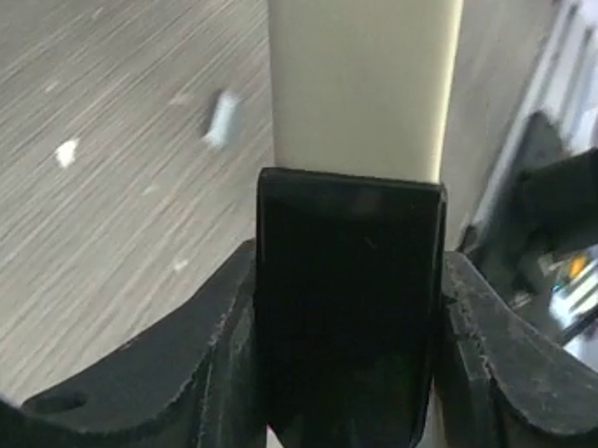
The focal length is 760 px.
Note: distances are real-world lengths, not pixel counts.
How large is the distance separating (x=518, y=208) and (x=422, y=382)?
40.5 centimetres

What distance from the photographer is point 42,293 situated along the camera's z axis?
0.896ft

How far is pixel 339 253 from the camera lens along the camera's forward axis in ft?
0.372

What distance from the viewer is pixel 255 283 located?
0.122m

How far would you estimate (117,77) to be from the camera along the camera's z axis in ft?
1.051

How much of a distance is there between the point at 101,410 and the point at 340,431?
0.195ft

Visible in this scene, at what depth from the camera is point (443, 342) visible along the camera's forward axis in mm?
110

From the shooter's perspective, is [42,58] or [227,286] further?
[42,58]

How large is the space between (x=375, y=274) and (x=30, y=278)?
0.189 metres

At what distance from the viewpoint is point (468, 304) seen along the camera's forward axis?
10.8 centimetres

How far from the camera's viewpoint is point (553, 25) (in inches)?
26.49

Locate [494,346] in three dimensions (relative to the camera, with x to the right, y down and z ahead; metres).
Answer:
(0.024, 0.015, 0.091)

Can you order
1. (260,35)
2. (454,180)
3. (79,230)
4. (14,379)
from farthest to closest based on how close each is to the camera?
(454,180)
(260,35)
(79,230)
(14,379)

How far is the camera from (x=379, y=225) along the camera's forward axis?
0.112 meters

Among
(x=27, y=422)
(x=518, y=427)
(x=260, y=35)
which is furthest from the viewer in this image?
(x=260, y=35)

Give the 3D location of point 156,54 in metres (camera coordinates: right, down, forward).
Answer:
(-0.063, -0.076, 0.338)

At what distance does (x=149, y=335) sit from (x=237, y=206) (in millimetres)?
249

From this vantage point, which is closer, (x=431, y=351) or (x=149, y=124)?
(x=431, y=351)

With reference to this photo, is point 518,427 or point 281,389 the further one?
point 281,389

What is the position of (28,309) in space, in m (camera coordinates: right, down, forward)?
(-0.092, 0.029, 0.268)

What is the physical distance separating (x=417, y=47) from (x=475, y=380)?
45 millimetres

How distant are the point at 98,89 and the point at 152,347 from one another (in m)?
0.237

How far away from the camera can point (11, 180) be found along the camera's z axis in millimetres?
276
